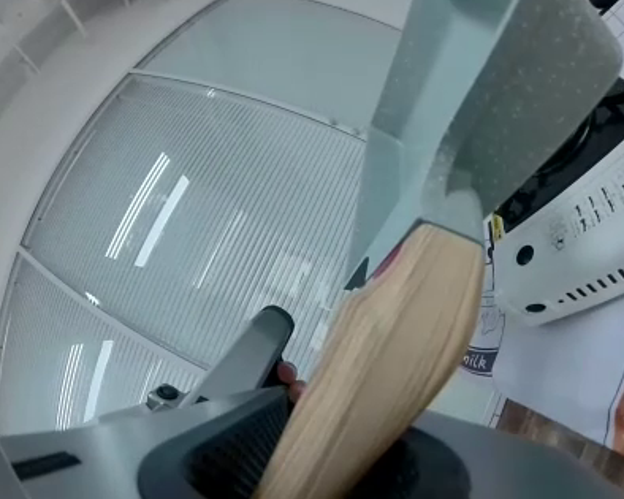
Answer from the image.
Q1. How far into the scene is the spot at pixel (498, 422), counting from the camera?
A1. The camera sees the spot at pixel (498, 422) at a depth of 73.9 cm.

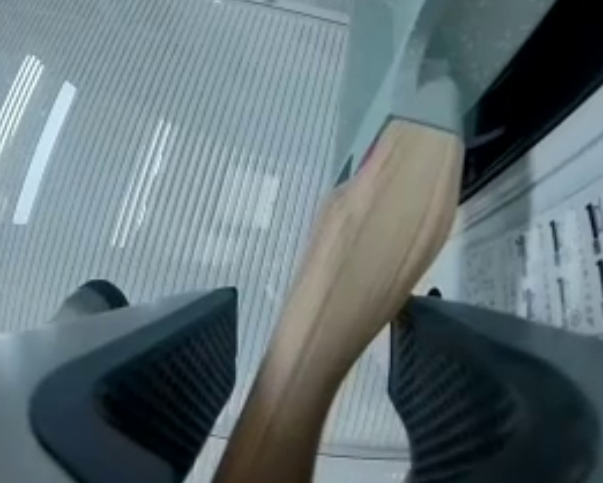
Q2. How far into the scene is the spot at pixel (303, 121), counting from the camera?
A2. The camera sees the spot at pixel (303, 121) at a depth of 80.1 cm.

